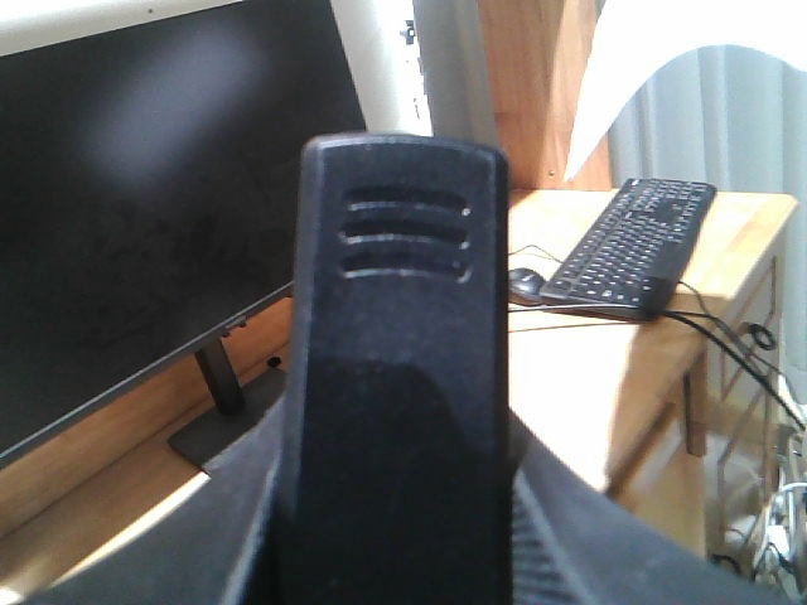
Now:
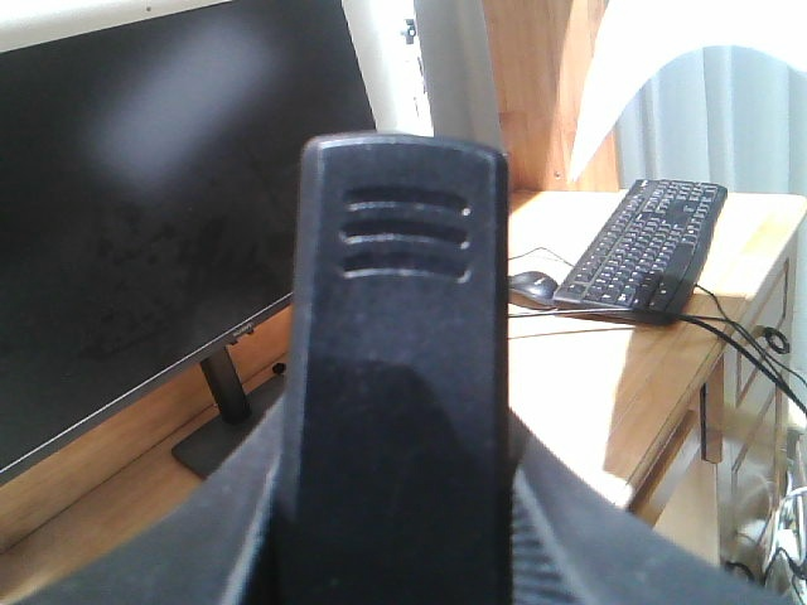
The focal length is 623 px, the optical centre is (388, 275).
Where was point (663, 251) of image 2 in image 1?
[650, 248]
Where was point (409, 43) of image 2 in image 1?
[408, 43]
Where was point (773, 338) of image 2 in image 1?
[760, 335]
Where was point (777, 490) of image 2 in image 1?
[768, 486]
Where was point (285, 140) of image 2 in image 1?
[277, 140]
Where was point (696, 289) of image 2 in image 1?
[680, 285]
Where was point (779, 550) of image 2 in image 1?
[770, 545]
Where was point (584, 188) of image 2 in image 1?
[577, 187]
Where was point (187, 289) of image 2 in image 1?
[180, 283]
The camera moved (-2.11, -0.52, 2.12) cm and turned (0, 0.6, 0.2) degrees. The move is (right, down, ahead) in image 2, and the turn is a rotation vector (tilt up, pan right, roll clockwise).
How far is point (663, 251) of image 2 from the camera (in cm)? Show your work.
Match in image 1: (650, 248)
Lens distortion: small
Corrected for the turn = (650, 248) rotated by (0, -0.6, -0.2) degrees = (642, 247)
Shift in x = 642 - 663 = -21 px
Pixels from centre = 642 - 388 = 254 px
Depth = (focal length * move right - pixels from centre * move ahead) / shift = (623 * (-2.11) - 254 * 2.12) / (-21) = (-1314.53 - 538.48) / (-21) = -1853.01 / (-21) = 88.2 cm
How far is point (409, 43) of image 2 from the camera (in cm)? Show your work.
Match in image 1: (408, 43)
Lens distortion: small
Corrected for the turn = (408, 43) rotated by (0, -0.6, -0.2) degrees = (401, 43)
Shift in x = 401 - 409 = -8 px, too small to triangulate
Estimated depth ≈ 167.1 cm
